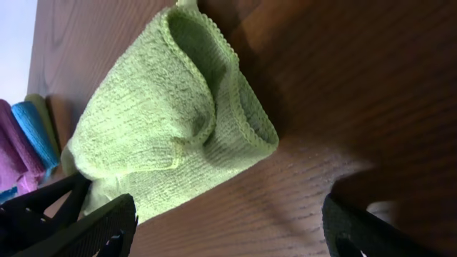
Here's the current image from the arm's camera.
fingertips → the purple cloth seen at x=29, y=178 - 42.5 centimeters.
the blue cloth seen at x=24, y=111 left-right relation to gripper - Left.
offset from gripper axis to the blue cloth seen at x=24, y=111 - Left by 33.4 centimeters and down by 6.1 centimeters.
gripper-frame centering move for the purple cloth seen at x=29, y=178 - Left by 32.1 centimeters and down by 15.8 centimeters.
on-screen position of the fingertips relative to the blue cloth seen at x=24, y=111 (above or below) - Below.
